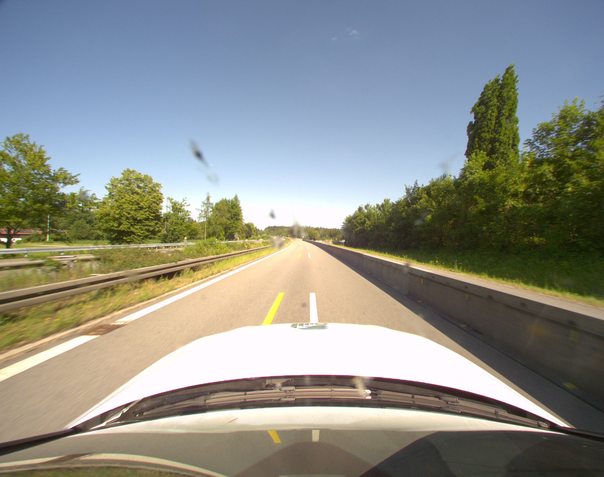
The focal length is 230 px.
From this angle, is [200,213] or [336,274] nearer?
[336,274]

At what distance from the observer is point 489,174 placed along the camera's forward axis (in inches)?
670

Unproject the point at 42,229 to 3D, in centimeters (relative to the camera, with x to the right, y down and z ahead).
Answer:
(-2285, -69, 1957)

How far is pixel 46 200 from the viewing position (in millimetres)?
17100

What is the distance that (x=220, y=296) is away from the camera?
6.15 m

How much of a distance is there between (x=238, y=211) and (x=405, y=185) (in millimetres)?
43286

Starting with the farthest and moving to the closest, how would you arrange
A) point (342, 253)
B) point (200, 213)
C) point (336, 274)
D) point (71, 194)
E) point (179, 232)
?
point (200, 213), point (179, 232), point (71, 194), point (342, 253), point (336, 274)

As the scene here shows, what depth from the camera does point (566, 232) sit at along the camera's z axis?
34.8 feet

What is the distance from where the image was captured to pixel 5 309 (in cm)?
339

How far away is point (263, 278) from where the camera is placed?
8.80 meters

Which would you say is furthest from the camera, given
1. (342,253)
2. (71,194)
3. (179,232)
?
(179,232)

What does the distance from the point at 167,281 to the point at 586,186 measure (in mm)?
17003

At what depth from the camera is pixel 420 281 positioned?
532 centimetres

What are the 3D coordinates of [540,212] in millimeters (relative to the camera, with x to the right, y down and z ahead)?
(12360, -1302, 11922)

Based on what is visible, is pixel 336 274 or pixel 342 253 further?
pixel 342 253

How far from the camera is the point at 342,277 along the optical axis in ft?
29.5

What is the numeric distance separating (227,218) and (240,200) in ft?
39.8

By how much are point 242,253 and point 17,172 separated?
17142 millimetres

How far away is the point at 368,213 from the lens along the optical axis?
45.8 metres

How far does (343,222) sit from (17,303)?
6729cm

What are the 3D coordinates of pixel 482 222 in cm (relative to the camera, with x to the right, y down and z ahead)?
(1262, -106, 1613)

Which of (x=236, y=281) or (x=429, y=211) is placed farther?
(x=429, y=211)

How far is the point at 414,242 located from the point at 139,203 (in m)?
31.4
